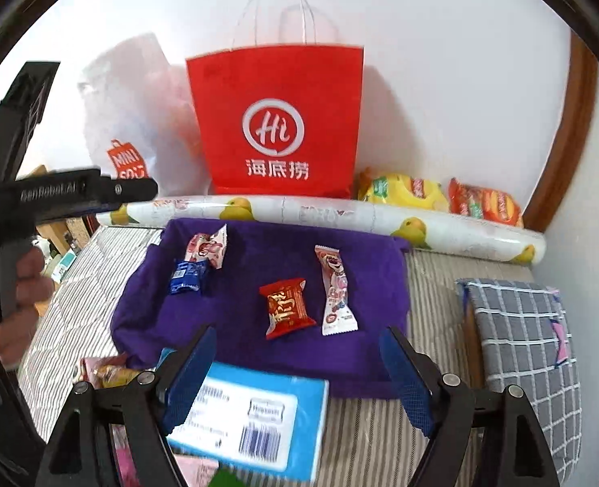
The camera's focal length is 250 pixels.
[request] Assess if point (327, 356) is at a larger distance from the camera than the blue box at pixel (261, 416).
[reply] yep
[request] Tell me the distance between the camera and the striped bed at pixel (375, 452). Use inches. Leave out the unit.
[reply] 6.7
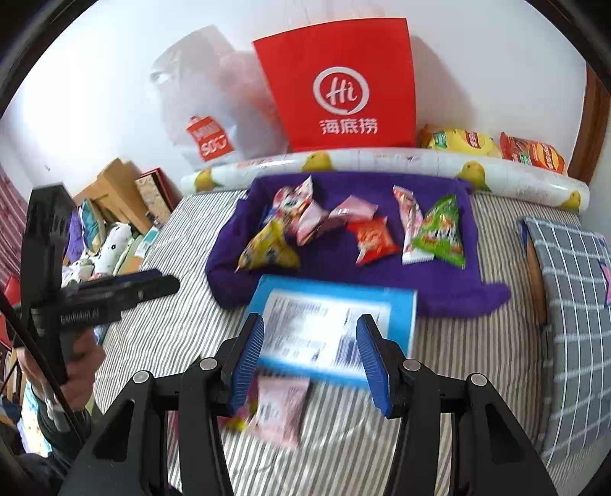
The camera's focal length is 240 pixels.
[request] Assess if the yellow packet at pixel (267, 248) is at a larger distance from the camera than the blue box at pixel (332, 324).
[reply] yep
[request] Tell me the distance between the camera and point (283, 364). Use inches. Leave out the unit.
[reply] 7.3
